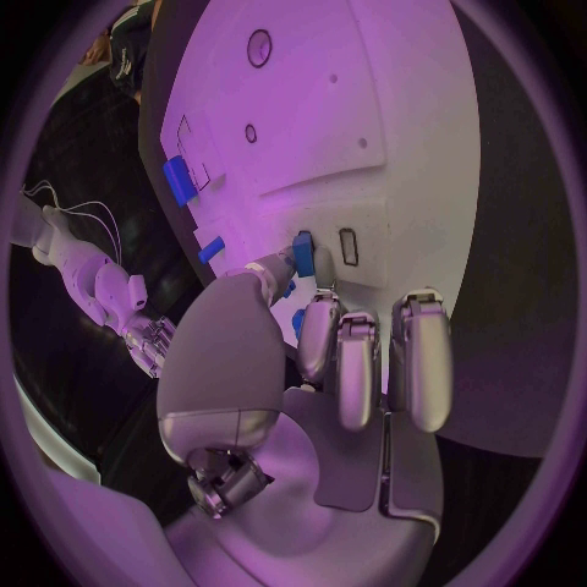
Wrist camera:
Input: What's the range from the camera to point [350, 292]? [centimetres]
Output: 14.0 centimetres.
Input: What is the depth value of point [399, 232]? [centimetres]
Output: 9.1 centimetres.
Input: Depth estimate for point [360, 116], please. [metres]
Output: 0.065 metres.
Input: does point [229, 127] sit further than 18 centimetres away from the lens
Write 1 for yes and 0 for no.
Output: 0
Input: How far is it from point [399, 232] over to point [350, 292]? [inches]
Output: 2.4 inches.
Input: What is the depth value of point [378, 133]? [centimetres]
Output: 6.5 centimetres.
